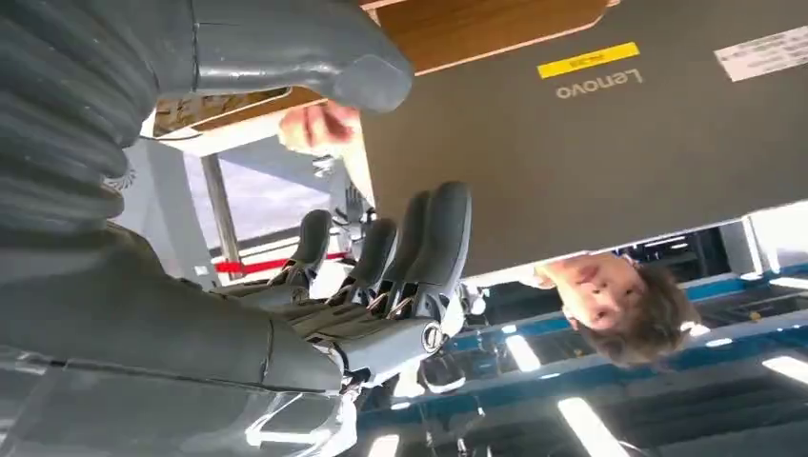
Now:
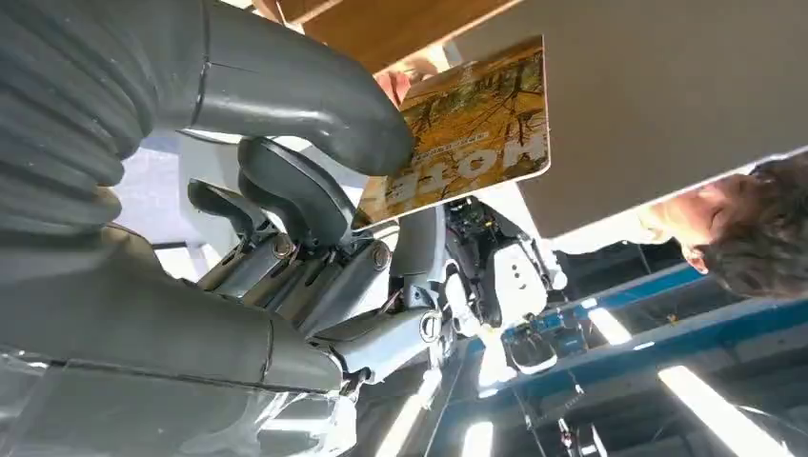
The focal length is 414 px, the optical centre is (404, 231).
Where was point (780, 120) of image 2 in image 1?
[596, 221]
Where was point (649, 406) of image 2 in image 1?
[542, 433]
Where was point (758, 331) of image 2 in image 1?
[647, 373]
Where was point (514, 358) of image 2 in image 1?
[424, 376]
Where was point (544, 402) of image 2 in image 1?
[451, 420]
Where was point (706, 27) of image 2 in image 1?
[559, 128]
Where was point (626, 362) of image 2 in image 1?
[530, 390]
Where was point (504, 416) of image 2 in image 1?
[410, 431]
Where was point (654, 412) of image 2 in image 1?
[545, 439]
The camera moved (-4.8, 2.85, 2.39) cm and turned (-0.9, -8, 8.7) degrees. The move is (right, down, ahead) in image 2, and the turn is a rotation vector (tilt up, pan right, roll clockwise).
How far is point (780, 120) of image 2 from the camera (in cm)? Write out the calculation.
In image 1: (596, 221)
Lens distortion: small
Without the rotation = (596, 221) rotated by (0.9, 8, -8.7) degrees = (667, 178)
Parallax in x = 667 - 780 = -113 px
Pixels from centre = 667 - 404 = 263 px
Depth = (focal length · move right - pixels from centre · move ahead) / parallax = (414 · (-4.8) - 263 · 2.39) / (-113) = (-1987.2 - 628.57) / (-113) = -2615.77 / (-113) = 23.1 cm
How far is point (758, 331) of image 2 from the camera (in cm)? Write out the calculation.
In image 1: (647, 373)
Lens distortion: small
Without the rotation = (647, 373) rotated by (0.9, 8, -8.7) degrees = (752, 333)
Parallax in x = 752 - 758 = -6 px, too small to triangulate
Depth ≈ 381.0 cm
